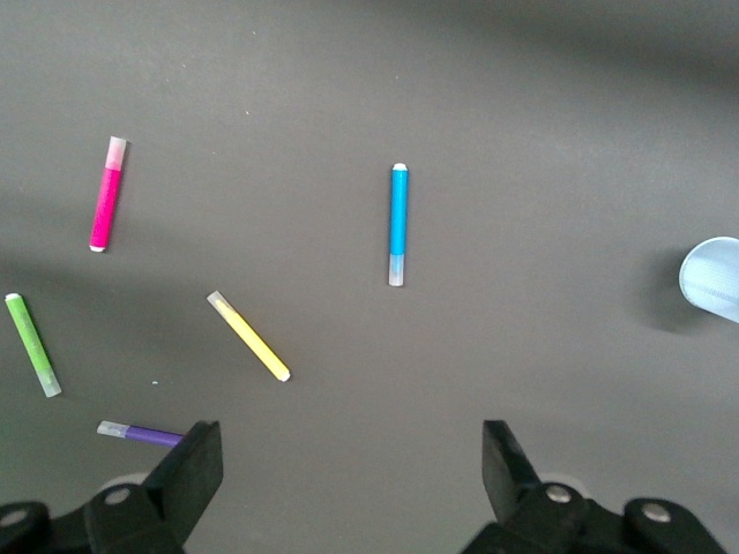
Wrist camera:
**Range to point x=667, y=65?**
45.6 centimeters

**distance from camera to point x=450, y=239?**
50.1 centimeters

**Is point x=446, y=259 further back in the scene than point x=693, y=522? Write 1 for yes and 0 for no.**
1

**Say the depth of point x=377, y=240.**
50.6 centimeters

**What's the camera depth reading for point x=566, y=169?**
48.0 centimeters

**Depth estimate for point x=269, y=388, please.**
54.5 centimeters

**what's the real distance point x=269, y=388 to point x=693, y=522**
49.8 centimeters

